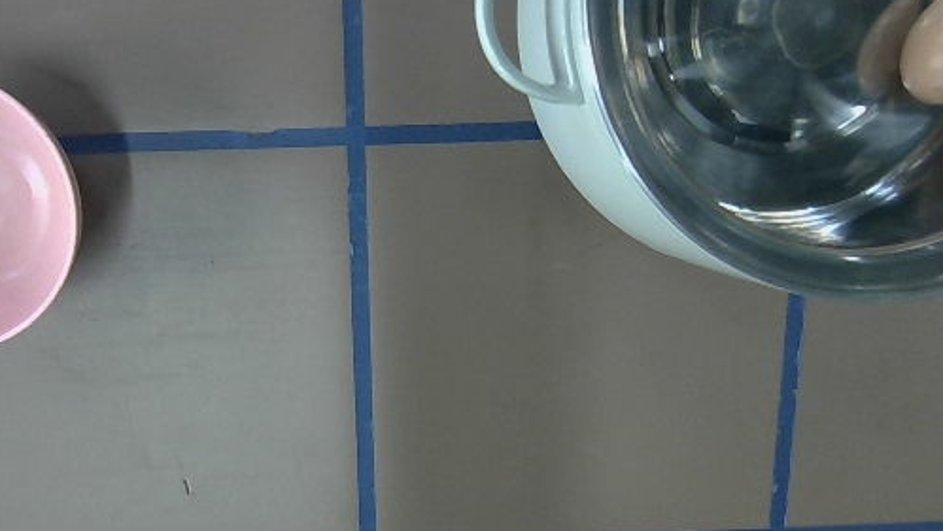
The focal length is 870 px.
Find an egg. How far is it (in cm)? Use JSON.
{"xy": [938, 40], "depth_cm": 38.1}
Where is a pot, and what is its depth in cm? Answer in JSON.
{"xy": [719, 8], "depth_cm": 40.3}
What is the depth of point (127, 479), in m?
0.498
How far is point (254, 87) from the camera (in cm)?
45.1
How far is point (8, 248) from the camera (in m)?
0.456
